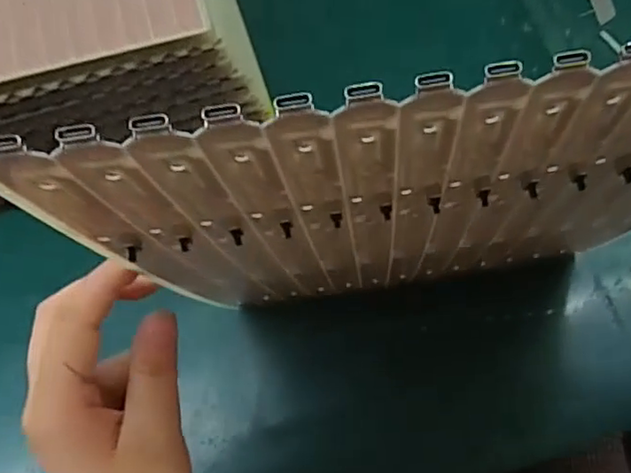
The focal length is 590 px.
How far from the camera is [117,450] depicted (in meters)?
0.23

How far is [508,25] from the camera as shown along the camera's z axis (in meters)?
0.52

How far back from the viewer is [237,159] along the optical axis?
0.552ft

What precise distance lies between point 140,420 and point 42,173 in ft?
0.38

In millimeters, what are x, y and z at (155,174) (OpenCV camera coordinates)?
(-42, -16, 171)

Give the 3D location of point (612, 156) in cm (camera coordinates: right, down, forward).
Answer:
(10.5, -2.8, 19.9)

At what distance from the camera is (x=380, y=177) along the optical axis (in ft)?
0.63

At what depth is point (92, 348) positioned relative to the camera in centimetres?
23.9

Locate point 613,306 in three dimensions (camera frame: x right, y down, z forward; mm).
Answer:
(211, 49, 385)

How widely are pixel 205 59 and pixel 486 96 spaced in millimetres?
314

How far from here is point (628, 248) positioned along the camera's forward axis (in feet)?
1.32

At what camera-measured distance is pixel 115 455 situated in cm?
23.1

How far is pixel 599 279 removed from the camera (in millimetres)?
394

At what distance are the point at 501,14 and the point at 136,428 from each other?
455mm

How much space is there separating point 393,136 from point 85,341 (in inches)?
5.83

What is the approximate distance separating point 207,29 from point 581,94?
1.041 feet

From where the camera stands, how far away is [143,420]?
240mm

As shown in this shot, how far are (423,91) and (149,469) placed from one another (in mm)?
181
